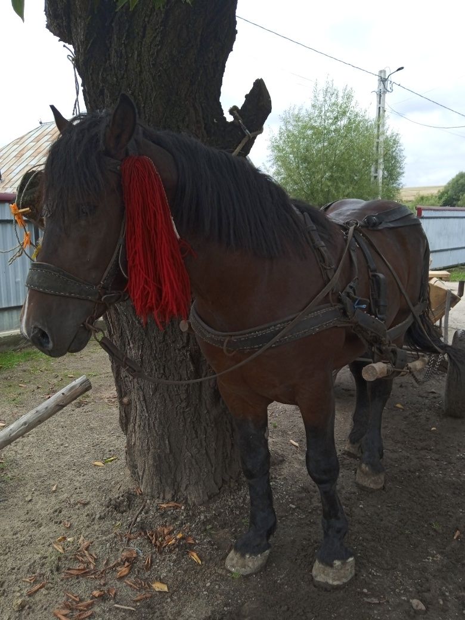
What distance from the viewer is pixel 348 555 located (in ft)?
7.56

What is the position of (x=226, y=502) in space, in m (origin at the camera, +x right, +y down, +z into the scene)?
(-0.04, 1.20, 2.83)

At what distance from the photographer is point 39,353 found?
22.3 feet

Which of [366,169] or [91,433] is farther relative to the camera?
[366,169]

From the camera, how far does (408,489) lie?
3055mm

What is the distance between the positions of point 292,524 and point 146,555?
85cm

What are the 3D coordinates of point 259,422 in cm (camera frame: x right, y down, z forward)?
(14, 59, 237)

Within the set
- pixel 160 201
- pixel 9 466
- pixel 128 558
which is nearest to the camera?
pixel 160 201

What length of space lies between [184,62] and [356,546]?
281 centimetres

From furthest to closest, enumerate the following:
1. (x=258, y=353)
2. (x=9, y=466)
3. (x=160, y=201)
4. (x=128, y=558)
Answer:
(x=9, y=466) → (x=128, y=558) → (x=258, y=353) → (x=160, y=201)

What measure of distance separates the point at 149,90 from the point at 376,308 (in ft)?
5.64

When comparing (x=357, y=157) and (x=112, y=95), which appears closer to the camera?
(x=112, y=95)

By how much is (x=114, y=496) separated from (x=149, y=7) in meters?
2.82

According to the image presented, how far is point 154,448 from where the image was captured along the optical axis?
2.83 meters

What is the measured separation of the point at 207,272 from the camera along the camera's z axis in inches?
73.1

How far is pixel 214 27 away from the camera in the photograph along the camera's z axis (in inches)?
98.7

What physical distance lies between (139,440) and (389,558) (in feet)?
5.20

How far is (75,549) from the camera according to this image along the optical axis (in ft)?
8.25

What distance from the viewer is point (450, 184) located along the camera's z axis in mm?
47875

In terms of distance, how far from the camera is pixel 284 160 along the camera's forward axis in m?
18.0

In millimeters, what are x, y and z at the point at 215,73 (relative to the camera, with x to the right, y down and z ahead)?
(-98, -1357, 2609)

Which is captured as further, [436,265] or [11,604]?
[436,265]

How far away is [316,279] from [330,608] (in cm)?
154
